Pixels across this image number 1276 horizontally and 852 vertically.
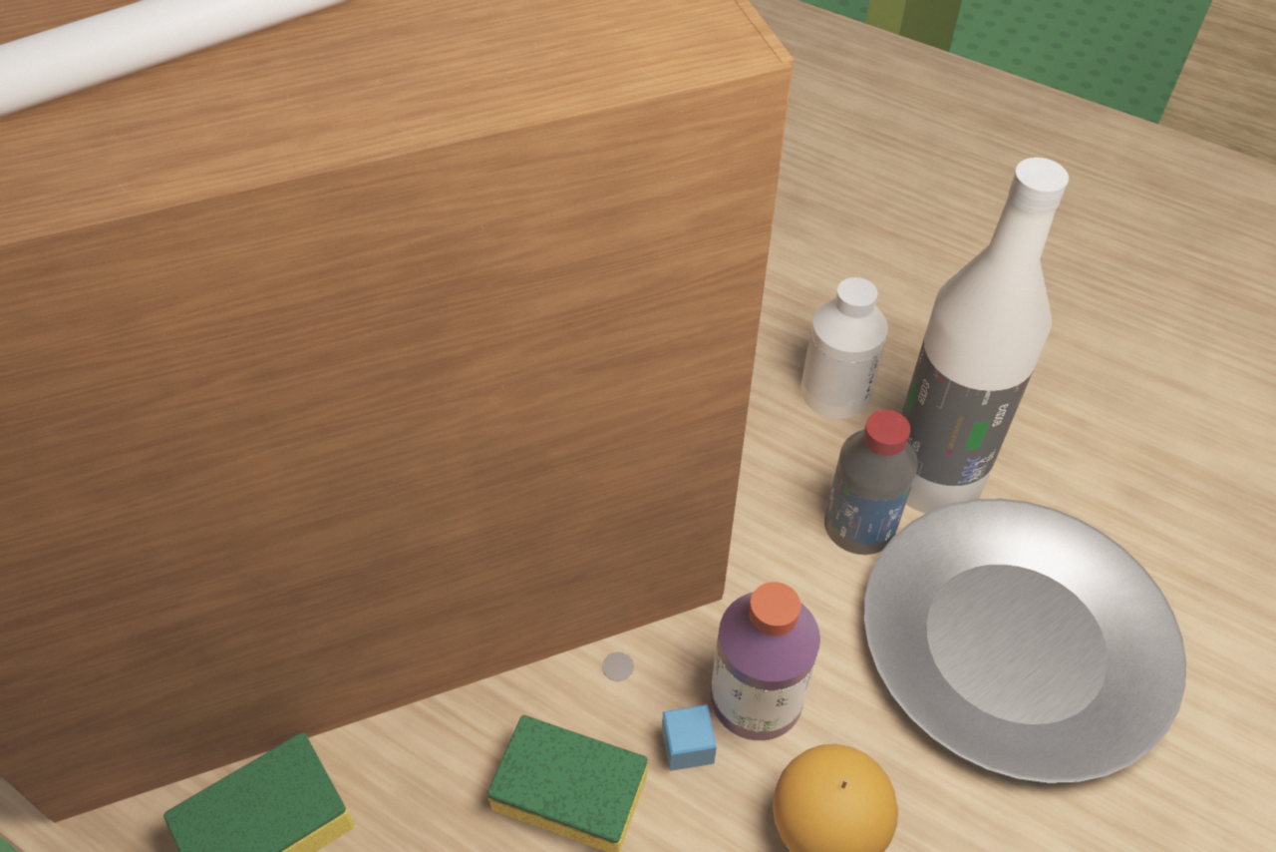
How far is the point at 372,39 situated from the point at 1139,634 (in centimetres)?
64.4

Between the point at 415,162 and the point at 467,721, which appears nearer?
the point at 415,162

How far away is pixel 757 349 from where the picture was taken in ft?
3.27

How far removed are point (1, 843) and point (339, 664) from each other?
125.7 cm

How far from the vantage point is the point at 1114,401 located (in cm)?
96.5

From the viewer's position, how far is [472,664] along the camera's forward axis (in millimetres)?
785

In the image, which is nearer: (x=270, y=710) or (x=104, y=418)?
(x=104, y=418)

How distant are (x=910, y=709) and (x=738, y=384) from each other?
0.27 m

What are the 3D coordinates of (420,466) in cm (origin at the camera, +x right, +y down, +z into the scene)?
(-11.3, 2.1, 60.5)

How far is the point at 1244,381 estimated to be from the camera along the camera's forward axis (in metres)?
0.98

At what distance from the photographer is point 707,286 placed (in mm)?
580

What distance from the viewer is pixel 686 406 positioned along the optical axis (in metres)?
0.65

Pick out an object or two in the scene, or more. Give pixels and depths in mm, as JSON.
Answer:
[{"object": "coin", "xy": [618, 666], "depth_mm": 811}, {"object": "cube", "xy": [689, 737], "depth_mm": 750}]

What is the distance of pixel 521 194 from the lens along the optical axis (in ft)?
1.61

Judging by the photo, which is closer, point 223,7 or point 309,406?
point 223,7

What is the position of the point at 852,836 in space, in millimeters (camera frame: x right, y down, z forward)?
(125, 239, 681)

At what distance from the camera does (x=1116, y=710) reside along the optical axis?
0.79m

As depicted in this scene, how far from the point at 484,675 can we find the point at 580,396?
28.0 cm
